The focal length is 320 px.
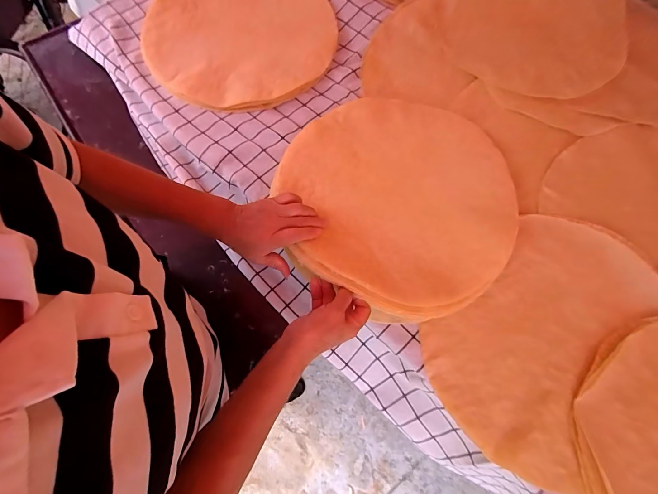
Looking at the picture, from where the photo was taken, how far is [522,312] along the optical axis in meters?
0.459

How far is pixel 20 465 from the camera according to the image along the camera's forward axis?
0.124 m

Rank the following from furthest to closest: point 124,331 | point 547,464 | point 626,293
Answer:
1. point 626,293
2. point 547,464
3. point 124,331

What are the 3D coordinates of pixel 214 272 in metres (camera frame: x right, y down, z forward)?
(-0.185, 0.041, 0.518)

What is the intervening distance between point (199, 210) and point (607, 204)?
0.613 m

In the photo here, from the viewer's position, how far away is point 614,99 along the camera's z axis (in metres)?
0.547

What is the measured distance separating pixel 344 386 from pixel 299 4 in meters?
1.102

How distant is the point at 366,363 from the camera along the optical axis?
517mm

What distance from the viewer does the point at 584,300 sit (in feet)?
1.508

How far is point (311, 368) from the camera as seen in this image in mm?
1144

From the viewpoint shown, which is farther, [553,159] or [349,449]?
[349,449]

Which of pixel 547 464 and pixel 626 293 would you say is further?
pixel 626 293

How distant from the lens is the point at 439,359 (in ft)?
1.425

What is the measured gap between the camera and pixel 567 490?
382mm

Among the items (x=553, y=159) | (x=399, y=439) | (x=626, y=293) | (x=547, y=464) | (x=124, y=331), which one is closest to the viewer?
(x=124, y=331)

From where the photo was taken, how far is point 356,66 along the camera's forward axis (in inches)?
23.98

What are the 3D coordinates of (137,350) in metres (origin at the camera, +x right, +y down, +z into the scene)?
(-0.121, 0.065, 0.202)

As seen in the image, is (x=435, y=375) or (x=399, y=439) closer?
(x=435, y=375)

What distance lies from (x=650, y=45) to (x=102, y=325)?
0.940 meters

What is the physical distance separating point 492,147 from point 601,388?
1.229ft

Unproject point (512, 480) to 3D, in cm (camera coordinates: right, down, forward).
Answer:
(24.5, 31.0, 42.8)

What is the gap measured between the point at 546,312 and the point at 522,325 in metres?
0.042

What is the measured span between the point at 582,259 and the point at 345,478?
1006mm
